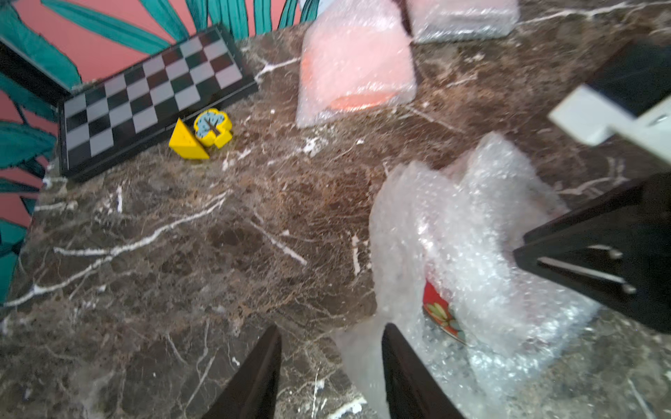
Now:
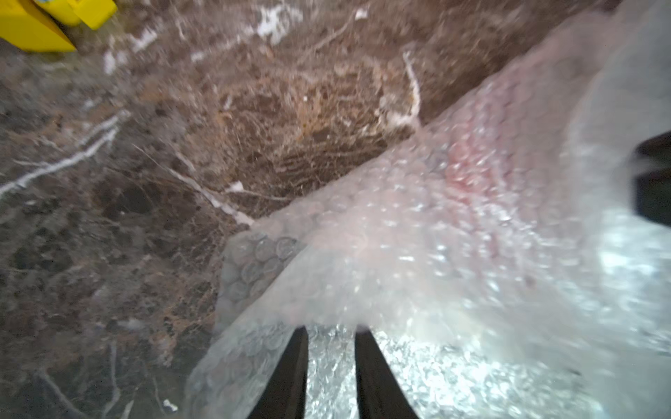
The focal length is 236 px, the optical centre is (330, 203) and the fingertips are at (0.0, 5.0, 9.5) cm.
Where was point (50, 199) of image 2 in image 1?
[185, 235]
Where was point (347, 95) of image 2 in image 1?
[350, 184]
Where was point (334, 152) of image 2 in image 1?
[342, 215]
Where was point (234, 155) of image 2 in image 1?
[285, 215]
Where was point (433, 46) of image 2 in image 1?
[400, 158]
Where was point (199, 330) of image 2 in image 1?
[257, 315]
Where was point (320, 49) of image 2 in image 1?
[336, 159]
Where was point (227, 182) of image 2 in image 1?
[281, 230]
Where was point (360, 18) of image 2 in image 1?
[359, 144]
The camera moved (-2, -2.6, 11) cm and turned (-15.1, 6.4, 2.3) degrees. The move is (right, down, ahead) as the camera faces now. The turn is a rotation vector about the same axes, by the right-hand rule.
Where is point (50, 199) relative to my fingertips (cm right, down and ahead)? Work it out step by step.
Match in image 1: (185, 235)
Lens distortion: small
Corrected for the turn = (185, 235) rotated by (15.1, -6.4, -2.3) degrees = (147, 179)
Parallax in x = 147 - 50 = 97 px
Pixels from centre = 147 - 330 = -183 px
Depth = (focal length * move right - pixels from centre * move ahead) / parallax = (236 * (-2) - (-183) * 11) / 97 = (-472 - (-2013)) / 97 = 1541 / 97 = 15.9 cm
Right of the camera = (x - centre x) * depth / focal length = (50 - 330) * 15.9 / 236 = -18.9 cm
Down from the camera = (y - centre y) * depth / focal length = (199 - 203) * 15.9 / 236 = -0.3 cm
Offset = (right, down, depth) - fingertips = (-18.9, -0.3, 15.9) - (0.0, 5.0, 9.5) = (-18.9, -5.3, 6.4) cm
If I closed now, would that point be between the fingertips? no
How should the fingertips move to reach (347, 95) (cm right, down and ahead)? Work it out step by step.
Match in image 1: (350, 184)
Lens distortion: small
Corrected for the turn = (350, 184) rotated by (15.1, -6.4, -2.3) degrees = (322, 118)
Parallax in x = 322 - 347 = -25 px
Pixels from centre = 322 - 330 = -8 px
Depth = (focal length * move right - pixels from centre * move ahead) / parallax = (236 * (-2) - (-8) * 11) / (-25) = (-472 - (-88)) / (-25) = -384 / (-25) = 15.4 cm
Right of the camera: about 1.1 cm
Down from the camera: about -6.6 cm
Offset = (right, down, depth) - fingertips = (1.1, -6.6, 15.4) - (0.0, 5.0, 9.5) = (1.1, -11.6, 5.9) cm
If I closed now, would that point be between the fingertips? no
